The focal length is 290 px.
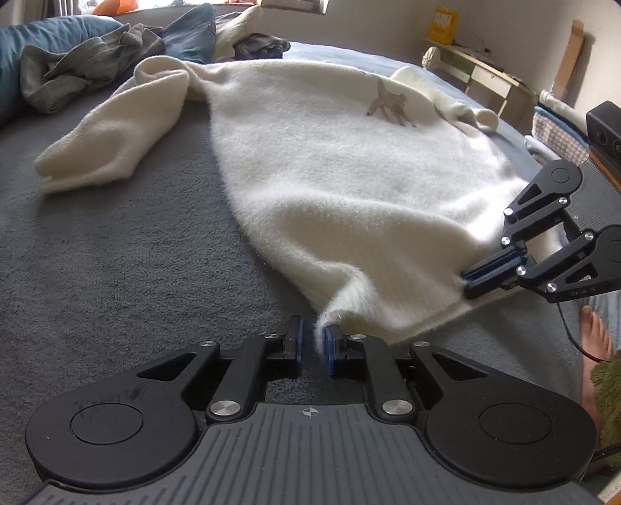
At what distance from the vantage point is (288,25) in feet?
4.233

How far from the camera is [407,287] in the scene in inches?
6.53

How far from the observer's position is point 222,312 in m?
0.162

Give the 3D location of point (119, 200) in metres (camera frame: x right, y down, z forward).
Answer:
(-0.155, -0.044, 0.194)

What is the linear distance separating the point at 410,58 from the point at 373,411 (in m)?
2.164

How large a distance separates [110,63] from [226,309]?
50.4 cm

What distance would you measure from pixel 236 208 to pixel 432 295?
0.147m

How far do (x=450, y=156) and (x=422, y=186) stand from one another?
0.125m

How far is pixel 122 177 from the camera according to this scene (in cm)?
20.4

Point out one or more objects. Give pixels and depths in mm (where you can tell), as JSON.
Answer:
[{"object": "grey garment", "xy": [77, 66]}, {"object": "small brown animal motif", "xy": [390, 103], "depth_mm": 398}, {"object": "cream knit sweater", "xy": [329, 187]}, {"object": "grey bed cover", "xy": [116, 271], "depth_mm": 157}]

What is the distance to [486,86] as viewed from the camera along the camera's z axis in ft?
4.078

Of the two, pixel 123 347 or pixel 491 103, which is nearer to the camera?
pixel 123 347

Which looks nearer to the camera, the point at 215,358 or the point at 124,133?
the point at 215,358

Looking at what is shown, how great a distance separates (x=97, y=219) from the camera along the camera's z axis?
177 millimetres

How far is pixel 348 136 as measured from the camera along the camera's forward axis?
30.7 cm

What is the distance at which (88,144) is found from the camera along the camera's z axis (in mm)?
185

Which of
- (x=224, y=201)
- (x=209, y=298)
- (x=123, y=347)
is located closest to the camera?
(x=123, y=347)

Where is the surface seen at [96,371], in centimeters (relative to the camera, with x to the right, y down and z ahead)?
(-11.5, 6.2, 11.5)
